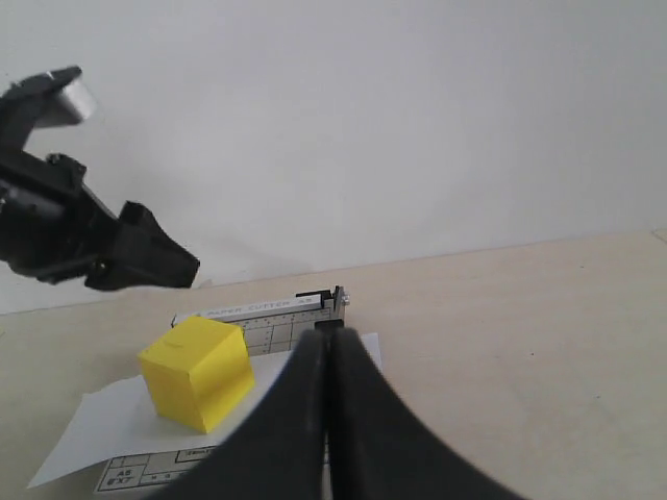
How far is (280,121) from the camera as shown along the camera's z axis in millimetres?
624

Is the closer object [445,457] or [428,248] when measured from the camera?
[445,457]

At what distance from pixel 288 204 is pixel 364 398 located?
1.935 feet

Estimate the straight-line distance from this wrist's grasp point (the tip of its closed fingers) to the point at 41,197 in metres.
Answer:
0.236

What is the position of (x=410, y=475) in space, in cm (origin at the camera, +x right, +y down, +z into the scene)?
(1.0, 3.2, 6.4)

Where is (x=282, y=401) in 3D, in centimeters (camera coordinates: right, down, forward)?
(-0.7, 3.0, 8.5)

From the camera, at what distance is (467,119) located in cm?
61.5

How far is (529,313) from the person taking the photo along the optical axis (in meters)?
0.546

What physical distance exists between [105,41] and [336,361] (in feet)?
1.974

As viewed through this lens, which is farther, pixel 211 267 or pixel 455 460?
pixel 211 267

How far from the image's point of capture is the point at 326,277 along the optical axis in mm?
690

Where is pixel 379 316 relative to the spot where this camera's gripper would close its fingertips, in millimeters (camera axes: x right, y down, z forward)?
(59, 74, 466)

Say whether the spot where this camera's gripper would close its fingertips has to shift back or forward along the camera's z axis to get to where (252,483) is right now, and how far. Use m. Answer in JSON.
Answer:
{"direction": "back", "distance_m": 0.059}

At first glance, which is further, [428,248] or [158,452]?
[428,248]

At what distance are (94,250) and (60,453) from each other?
0.854ft

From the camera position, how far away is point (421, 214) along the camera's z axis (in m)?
0.670

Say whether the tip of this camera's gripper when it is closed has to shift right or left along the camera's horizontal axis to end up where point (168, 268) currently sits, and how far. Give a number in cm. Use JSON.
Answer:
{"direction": "left", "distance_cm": 10.4}

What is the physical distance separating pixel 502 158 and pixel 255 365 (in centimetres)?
38.5

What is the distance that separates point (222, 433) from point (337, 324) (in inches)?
6.11

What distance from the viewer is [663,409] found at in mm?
405

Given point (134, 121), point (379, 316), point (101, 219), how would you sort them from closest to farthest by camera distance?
point (101, 219) < point (379, 316) < point (134, 121)

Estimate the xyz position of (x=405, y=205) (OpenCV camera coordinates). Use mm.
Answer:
(100, -20, 666)

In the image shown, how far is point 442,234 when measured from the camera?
26.85 inches

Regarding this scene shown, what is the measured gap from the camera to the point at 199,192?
2.190ft

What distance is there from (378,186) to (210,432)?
0.360 meters

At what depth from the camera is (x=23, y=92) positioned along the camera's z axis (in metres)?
0.298

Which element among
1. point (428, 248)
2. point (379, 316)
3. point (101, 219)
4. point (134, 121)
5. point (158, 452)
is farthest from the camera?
point (428, 248)
